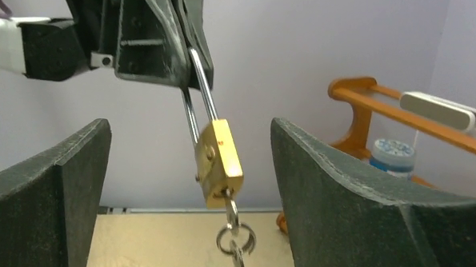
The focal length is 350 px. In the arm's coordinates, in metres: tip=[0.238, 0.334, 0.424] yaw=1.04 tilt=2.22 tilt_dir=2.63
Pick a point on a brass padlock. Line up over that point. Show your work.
Brass padlock: at (221, 173)
Spot straight below the gripper: (189, 143)
Offset right in the image ≈ 0.012 m
Offset up in the image ≈ -0.023 m
Image right, in the arm's axes = (cos(yaw), sin(yaw)) = (cos(1.04), sin(1.04)) = (0.506, 0.862)
Image up, in the arm's axes = (-sin(yaw), cos(yaw)) = (-0.862, 0.506)
Move = offset right * image right + offset up * image up = 0.012 * (0.506, 0.862) + (-0.023) * (-0.862, 0.506) = (0.026, -0.001) m
New position = tip + move = (0.238, 0.334) + (0.026, -0.001) = (0.264, 0.333) m
Length of the move = sqrt(0.026^2 + (-0.001)^2) = 0.026 m
Already lined up (within 0.02 m)? 0.026 >= 0.02, so no
